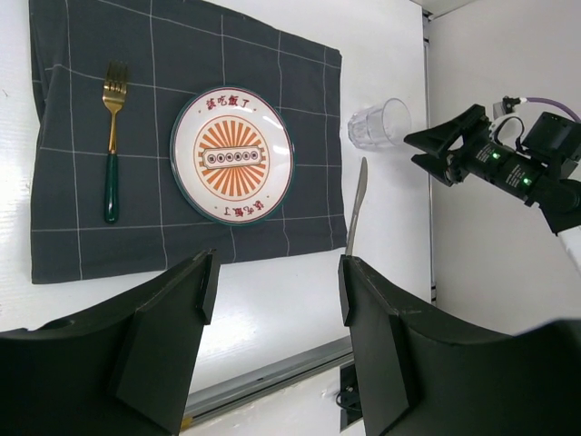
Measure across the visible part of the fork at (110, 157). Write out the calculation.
Real size ≈ 19.1 cm
Edges: (106, 222), (116, 62)
Size in the image = √((116 - 106)² + (222 - 62)²) = 160 px
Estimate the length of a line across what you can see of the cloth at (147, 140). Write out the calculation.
Real size ≈ 45.3 cm
Edges: (38, 141), (339, 139)
Size in the image = √((339 - 38)² + (141 - 139)²) = 301 px
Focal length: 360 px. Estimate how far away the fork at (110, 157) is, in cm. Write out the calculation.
Distance from the camera = focal length × real size / size in the image = 360 × 19.1 / 160 = 43.0 cm
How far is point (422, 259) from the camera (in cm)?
83.5
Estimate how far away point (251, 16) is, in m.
0.53
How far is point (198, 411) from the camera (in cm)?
50.4
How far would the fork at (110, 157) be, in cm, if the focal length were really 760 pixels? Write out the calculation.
Distance from the camera = focal length × real size / size in the image = 760 × 19.1 / 160 = 90.7 cm
